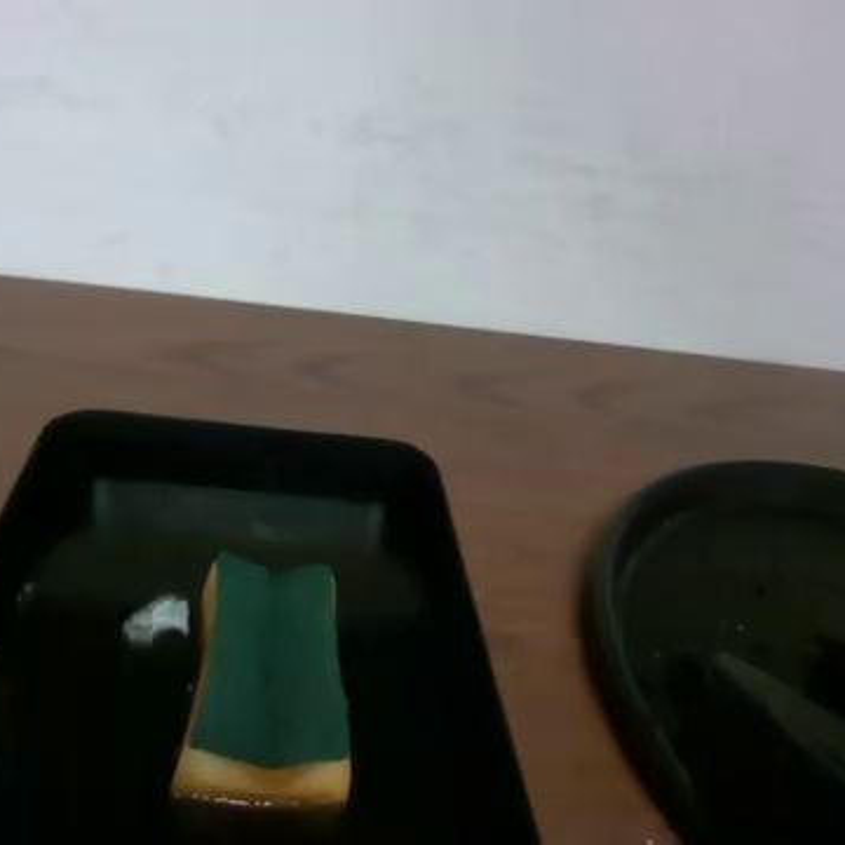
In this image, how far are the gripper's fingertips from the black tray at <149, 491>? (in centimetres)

29.7

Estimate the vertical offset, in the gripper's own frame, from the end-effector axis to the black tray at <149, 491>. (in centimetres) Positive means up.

-12.4

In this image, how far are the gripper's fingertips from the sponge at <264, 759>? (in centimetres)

16.5

